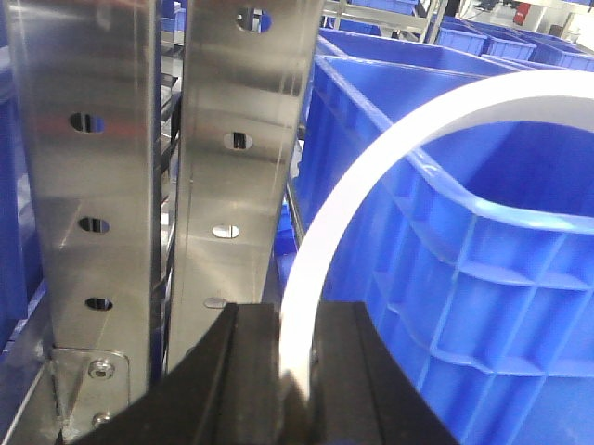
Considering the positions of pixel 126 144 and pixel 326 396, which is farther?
pixel 126 144

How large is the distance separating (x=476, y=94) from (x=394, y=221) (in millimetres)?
128

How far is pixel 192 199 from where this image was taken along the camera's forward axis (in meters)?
0.213

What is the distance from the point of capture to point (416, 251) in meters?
0.226

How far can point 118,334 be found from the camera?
9.55 inches

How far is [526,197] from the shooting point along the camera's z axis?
0.575 metres

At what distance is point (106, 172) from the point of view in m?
0.191

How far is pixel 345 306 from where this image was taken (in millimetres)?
105

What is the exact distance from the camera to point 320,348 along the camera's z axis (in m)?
0.090

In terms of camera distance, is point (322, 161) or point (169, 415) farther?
point (322, 161)

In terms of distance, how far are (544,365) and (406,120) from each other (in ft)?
0.518

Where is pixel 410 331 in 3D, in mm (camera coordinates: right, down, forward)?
(62, 64, 228)

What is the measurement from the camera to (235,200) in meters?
0.209

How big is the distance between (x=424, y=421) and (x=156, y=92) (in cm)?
16.0

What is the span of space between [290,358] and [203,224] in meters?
0.135

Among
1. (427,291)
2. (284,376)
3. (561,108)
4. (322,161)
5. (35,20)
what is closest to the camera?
(284,376)

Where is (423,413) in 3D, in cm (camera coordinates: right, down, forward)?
(2.2, 3.4, 7.3)

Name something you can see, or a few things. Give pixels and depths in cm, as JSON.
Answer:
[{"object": "blue bin", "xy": [483, 278], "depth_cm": 19.4}, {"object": "PVC pipe", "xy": [304, 278], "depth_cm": 11.0}]
